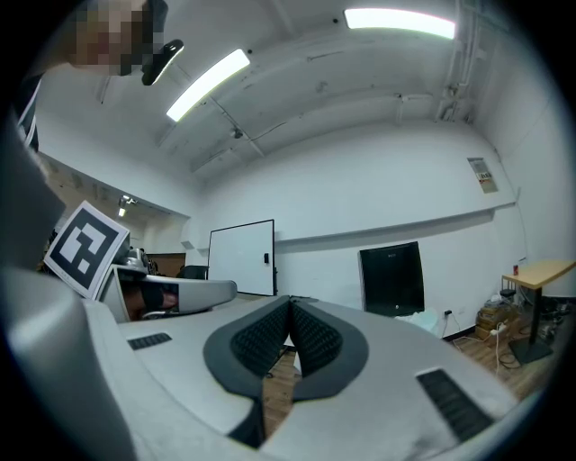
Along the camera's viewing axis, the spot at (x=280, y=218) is one hundred seventy-five centimetres out.
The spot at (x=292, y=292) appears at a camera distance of one hundred fifty-nine centimetres.
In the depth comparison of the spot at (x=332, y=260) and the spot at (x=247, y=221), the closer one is the spot at (x=332, y=260).
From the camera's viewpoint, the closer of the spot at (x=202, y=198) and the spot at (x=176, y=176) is the spot at (x=176, y=176).
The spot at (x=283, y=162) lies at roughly one hundred ninety-eight centimetres from the camera.
